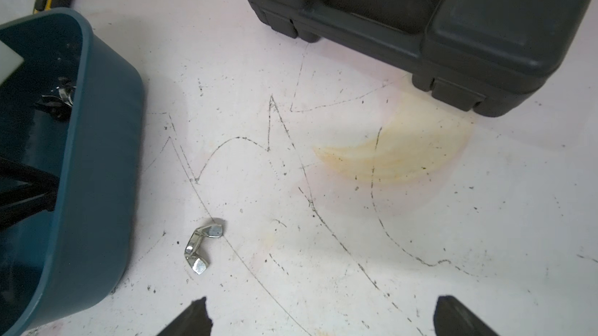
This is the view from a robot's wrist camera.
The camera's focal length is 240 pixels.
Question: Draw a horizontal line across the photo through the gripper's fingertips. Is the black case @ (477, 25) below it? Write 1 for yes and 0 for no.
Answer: 0

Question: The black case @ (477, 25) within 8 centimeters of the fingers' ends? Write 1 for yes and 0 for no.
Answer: 0

